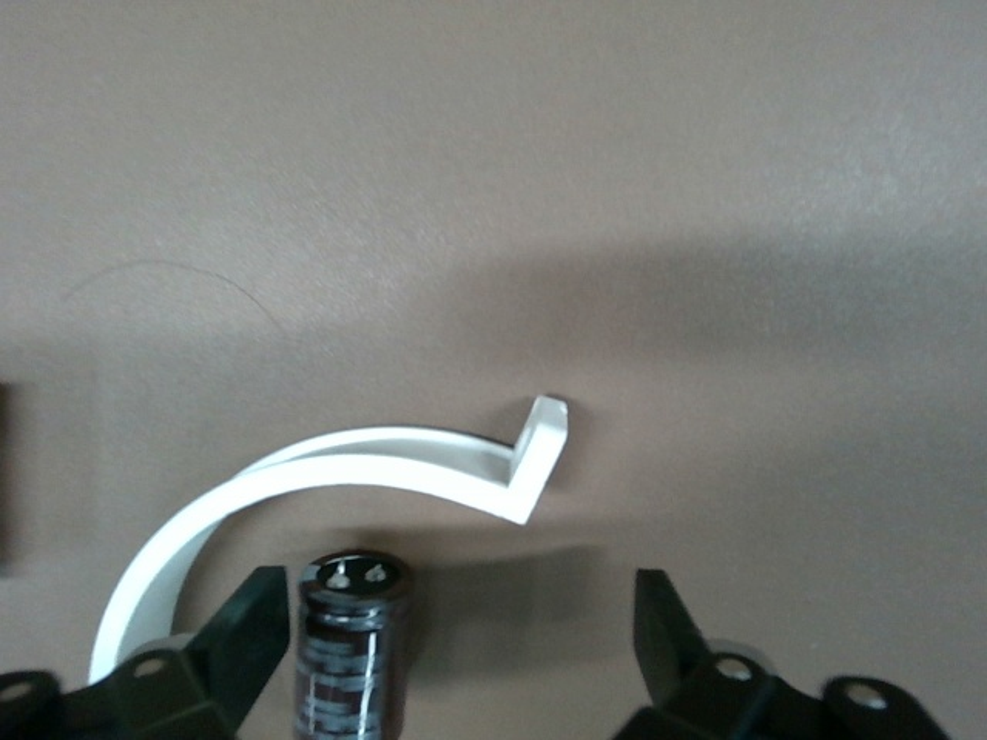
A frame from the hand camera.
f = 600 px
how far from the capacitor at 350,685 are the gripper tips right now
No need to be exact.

4 cm

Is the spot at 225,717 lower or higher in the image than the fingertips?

lower

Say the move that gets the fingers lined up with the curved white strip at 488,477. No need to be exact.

right by 1 cm, up by 4 cm

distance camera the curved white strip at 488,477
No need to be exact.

14 cm

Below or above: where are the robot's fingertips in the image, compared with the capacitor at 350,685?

above

